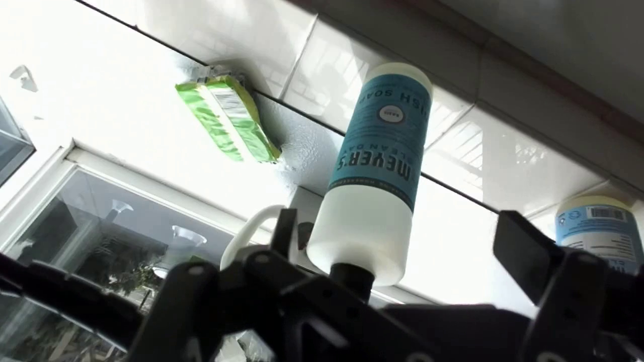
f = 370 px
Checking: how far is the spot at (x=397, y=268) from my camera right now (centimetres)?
20 cm

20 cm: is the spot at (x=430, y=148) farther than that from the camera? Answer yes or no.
Yes

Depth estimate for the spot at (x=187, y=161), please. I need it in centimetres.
54 cm

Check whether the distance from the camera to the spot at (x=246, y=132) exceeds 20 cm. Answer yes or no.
Yes

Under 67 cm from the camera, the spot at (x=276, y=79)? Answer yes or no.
Yes

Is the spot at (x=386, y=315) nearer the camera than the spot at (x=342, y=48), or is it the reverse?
The spot at (x=386, y=315)

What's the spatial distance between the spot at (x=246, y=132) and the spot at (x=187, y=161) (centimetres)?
18 cm

